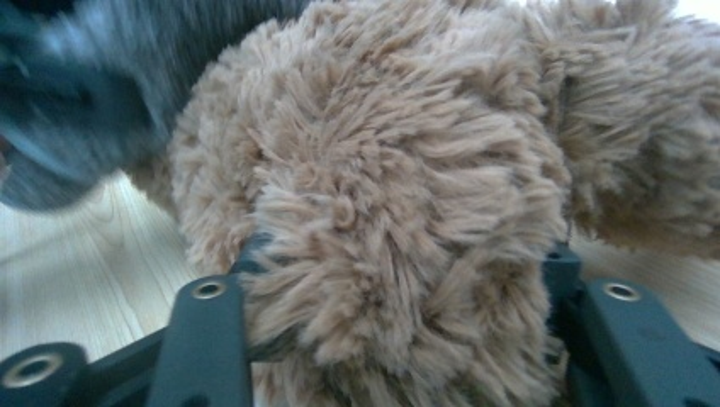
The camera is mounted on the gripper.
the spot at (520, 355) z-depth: 0.072 m
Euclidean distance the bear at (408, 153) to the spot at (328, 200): 0.020 m
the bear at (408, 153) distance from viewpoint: 0.077 m
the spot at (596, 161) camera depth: 0.089 m
